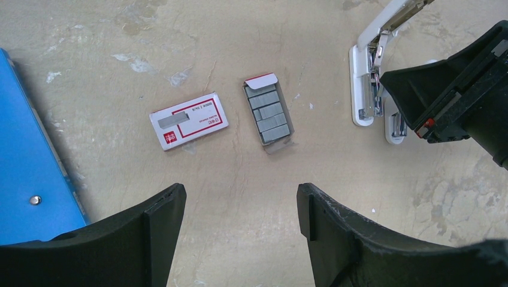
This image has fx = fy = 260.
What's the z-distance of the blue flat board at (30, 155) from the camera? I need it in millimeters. Maybe 202mm.
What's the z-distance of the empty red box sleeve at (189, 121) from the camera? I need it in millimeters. Maybe 249mm.
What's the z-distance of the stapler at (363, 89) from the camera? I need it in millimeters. Maybe 319mm.
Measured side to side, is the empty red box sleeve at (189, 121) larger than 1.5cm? yes
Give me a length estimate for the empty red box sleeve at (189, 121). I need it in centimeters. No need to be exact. It's 7cm long.
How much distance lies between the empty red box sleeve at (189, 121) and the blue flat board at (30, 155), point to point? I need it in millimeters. Close to 127mm.
